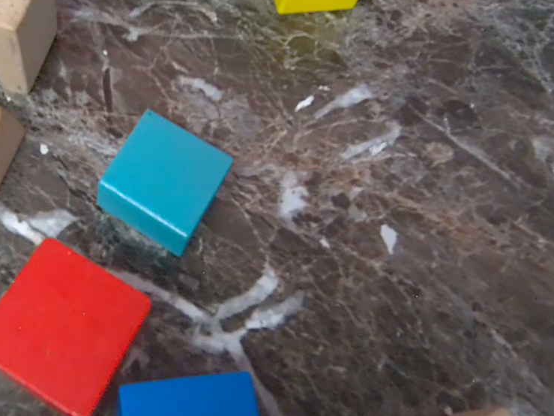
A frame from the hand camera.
**How far does pixel (4, 155) lie from the point of view of this shot?**
13.4 centimeters from the camera.

**distance camera pixel (343, 75)**
Roughly 19.6 centimeters from the viewpoint.

**Which one is closer to the lens, pixel (446, 343) or pixel (451, 74), in this image?**
Pixel (446, 343), by the look of it.

